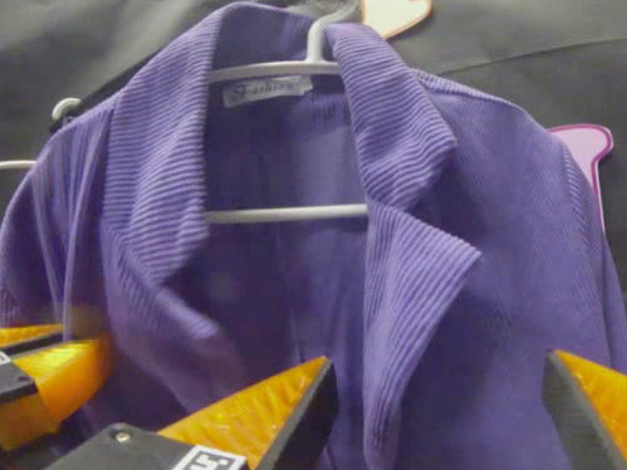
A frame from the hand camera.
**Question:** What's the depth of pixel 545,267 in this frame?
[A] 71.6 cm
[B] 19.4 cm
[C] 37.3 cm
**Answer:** B

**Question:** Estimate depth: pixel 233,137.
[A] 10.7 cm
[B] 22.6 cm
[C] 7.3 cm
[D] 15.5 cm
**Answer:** B

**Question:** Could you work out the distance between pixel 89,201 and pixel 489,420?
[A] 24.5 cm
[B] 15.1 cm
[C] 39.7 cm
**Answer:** A

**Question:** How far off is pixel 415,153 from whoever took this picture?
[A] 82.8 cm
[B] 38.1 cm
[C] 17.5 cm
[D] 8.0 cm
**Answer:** C

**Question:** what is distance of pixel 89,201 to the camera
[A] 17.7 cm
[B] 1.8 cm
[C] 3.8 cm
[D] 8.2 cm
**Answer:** A

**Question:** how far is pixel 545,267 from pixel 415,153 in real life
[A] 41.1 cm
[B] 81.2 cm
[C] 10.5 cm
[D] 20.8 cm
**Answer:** C

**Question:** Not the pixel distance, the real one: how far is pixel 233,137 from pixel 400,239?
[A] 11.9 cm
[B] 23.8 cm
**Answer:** A

